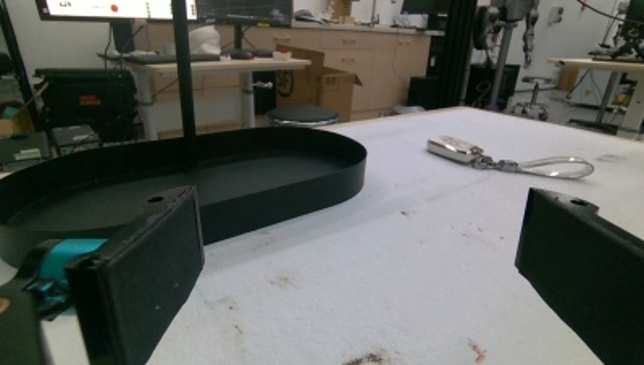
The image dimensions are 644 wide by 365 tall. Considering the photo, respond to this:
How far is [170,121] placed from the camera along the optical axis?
1.77 metres

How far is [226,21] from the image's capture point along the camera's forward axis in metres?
1.79

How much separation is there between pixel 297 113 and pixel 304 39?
4.772 feet

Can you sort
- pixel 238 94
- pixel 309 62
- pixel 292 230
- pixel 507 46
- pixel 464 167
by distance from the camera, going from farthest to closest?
pixel 507 46 → pixel 238 94 → pixel 309 62 → pixel 464 167 → pixel 292 230

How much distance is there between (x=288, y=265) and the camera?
22.1 centimetres

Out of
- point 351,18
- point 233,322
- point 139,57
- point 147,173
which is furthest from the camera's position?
point 351,18

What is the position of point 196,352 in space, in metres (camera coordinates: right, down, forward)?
(-0.057, 0.078, 0.159)

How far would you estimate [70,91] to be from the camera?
2.26m

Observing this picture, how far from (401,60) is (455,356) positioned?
3.46m

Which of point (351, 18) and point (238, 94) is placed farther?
point (351, 18)

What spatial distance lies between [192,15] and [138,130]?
112.9cm

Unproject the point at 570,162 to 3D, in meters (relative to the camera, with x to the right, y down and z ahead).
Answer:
(0.296, -0.024, 0.412)

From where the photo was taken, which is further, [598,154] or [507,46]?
[507,46]

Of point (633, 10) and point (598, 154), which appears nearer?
point (598, 154)

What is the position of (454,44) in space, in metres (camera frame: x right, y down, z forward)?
(0.537, -0.560, 1.413)

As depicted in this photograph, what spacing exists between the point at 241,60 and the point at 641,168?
1492mm

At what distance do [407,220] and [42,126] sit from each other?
2.81m

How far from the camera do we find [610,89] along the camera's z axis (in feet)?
11.19

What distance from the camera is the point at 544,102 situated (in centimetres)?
430.3

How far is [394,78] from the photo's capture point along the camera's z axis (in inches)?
131.83

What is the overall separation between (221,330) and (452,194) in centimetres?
24.1

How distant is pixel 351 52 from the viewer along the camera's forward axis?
2972 mm

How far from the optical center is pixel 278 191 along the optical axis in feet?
0.83
